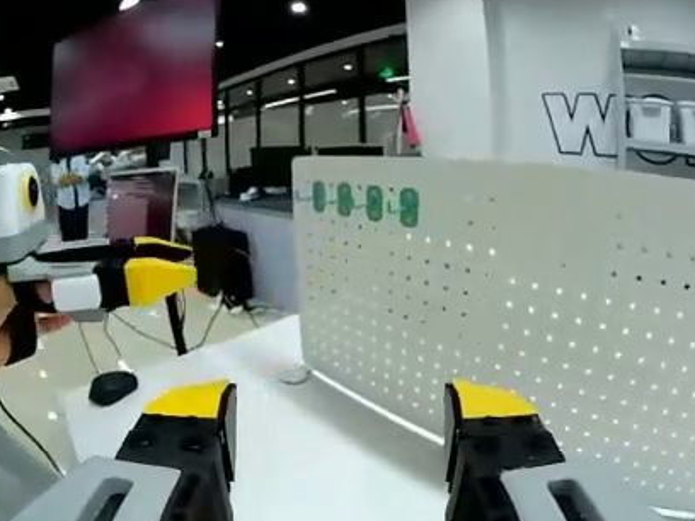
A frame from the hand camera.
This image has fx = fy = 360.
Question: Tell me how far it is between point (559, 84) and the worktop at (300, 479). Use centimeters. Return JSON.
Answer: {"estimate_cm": 279.2}

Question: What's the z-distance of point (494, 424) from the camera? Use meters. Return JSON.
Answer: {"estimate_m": 0.080}

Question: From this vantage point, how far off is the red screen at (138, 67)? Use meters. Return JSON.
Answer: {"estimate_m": 0.608}

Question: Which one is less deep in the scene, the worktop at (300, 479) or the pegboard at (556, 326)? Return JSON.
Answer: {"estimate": "pegboard"}

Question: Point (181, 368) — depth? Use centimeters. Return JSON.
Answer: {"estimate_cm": 60.8}

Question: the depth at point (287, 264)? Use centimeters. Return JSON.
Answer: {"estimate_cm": 249.9}

